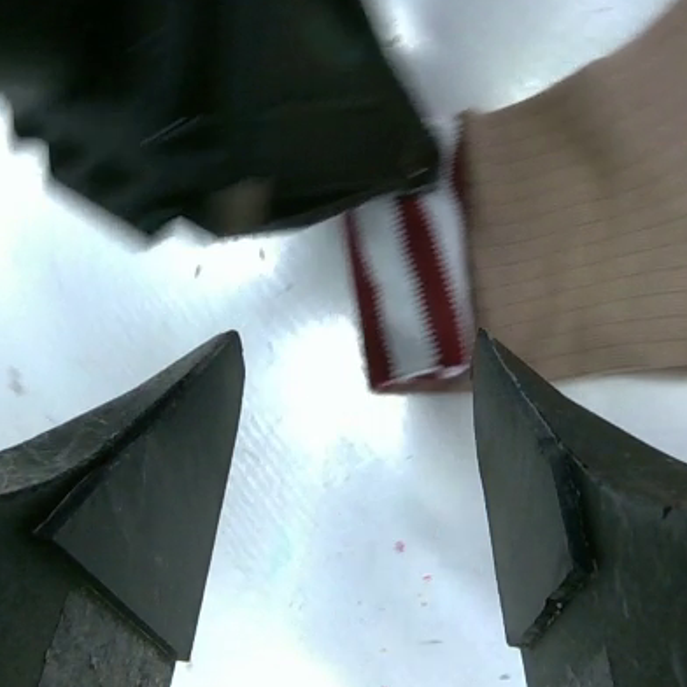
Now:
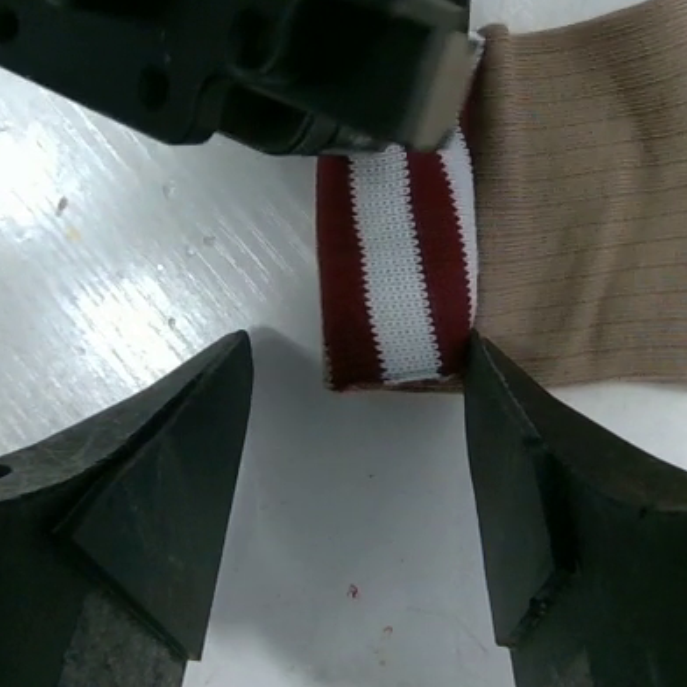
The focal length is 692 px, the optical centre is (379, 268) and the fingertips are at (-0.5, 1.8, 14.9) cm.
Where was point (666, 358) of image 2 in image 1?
[637, 352]
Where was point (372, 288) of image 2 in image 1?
[388, 309]
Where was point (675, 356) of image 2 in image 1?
[645, 350]
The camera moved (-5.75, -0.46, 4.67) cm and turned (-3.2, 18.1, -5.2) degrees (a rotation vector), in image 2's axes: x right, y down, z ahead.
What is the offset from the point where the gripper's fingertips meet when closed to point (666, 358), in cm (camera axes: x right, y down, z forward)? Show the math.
In image 1: (637, 352)
Lens distortion: small
Without the rotation = (637, 352) rotated by (3.2, -18.1, 5.2) degrees = (401, 321)
Shift in x = 401 - 666 = -265 px
Pixels from centre = 401 - 379 = 22 px
Depth = (focal length × move right - pixels from centre × move ahead) / shift = (692 × (-5.75) - 22 × 4.67) / (-265) = (-3979 - 102.74) / (-265) = -4081.74 / (-265) = 15.4 cm
Right of the camera = (x - centre x) × depth / focal length = (666 - 379) × 15.4 / 692 = 6.4 cm
Down from the camera = (y - centre y) × depth / focal length = (358 - 268) × 15.4 / 692 = 2.0 cm
From the fingertips = (right, down, depth) - fingertips = (6.4, 2.0, 15.4) - (-0.5, 1.8, 14.9) = (6.9, 0.2, 0.5) cm
Between the fingers? no
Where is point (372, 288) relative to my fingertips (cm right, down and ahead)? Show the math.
In image 1: (388, 309)
Lens distortion: small
Without the rotation = (388, 309) rotated by (3.2, -18.1, 5.2) degrees = (161, 261)
Shift in x = 161 - 372 = -211 px
Pixels from centre = 161 - 379 = -218 px
Depth = (focal length × move right - pixels from centre × move ahead) / shift = (692 × (-5.75) - (-218) × 4.67) / (-211) = (-3979 - (-1018.06)) / (-211) = -2960.94 / (-211) = 14.0 cm
Right of the camera = (x - centre x) × depth / focal length = (372 - 379) × 14.0 / 692 = -0.1 cm
Down from the camera = (y - centre y) × depth / focal length = (288 - 268) × 14.0 / 692 = 0.4 cm
From the fingertips = (right, down, depth) - fingertips = (-0.1, 0.4, 14.0) - (-0.5, 1.8, 14.9) = (0.4, -1.4, -0.9) cm
Between the fingers? maybe
